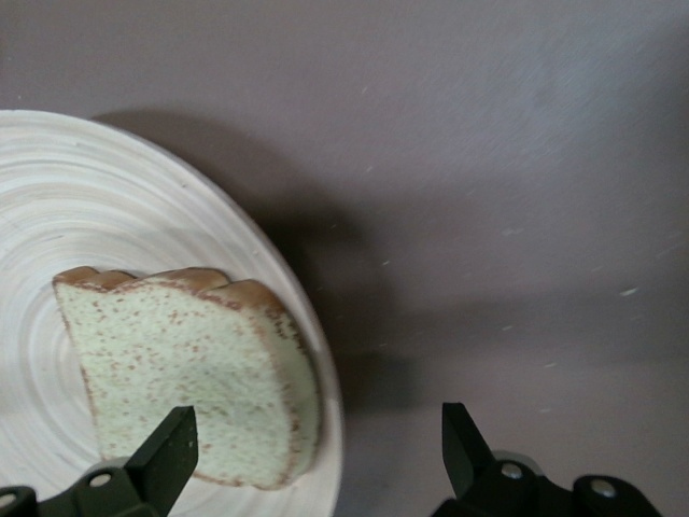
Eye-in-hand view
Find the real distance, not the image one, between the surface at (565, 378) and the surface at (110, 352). Roughly 230mm
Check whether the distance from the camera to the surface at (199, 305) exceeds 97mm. Yes
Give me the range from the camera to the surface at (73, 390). Roughly 265mm
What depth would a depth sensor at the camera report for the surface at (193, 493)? Roughly 248mm
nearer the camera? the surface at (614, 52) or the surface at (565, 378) The surface at (614, 52)
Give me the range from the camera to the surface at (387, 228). Roughly 206mm
